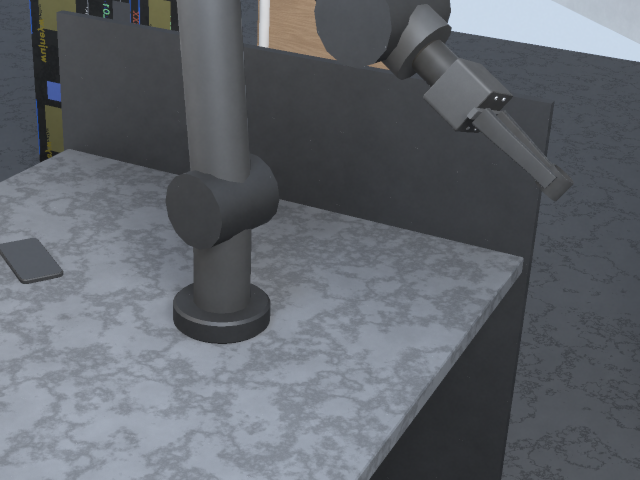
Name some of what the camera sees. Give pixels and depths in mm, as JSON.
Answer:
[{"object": "cap", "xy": [557, 183], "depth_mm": 1217}]

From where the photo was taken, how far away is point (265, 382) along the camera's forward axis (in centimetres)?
152.1

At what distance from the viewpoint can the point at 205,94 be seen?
1.486m

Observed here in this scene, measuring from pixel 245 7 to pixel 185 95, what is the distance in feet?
15.214

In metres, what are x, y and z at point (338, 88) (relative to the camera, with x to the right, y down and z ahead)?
(0.032, -0.260, 1.940)

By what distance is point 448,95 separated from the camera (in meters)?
1.222

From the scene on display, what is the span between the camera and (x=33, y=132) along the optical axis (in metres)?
4.198

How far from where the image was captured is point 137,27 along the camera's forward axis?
81.74 inches

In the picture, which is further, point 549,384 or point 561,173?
point 549,384

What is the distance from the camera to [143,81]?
2116 mm

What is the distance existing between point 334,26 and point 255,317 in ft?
1.641

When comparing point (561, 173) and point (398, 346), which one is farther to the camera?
point (398, 346)

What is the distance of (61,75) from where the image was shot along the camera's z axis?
2.197 meters

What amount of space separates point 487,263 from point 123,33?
799 mm

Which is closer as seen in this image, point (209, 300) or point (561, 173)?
point (561, 173)

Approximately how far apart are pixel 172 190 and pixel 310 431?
38.6cm

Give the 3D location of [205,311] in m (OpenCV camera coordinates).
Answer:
(-0.164, 0.102, 1.618)

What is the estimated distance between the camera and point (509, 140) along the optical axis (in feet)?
3.971
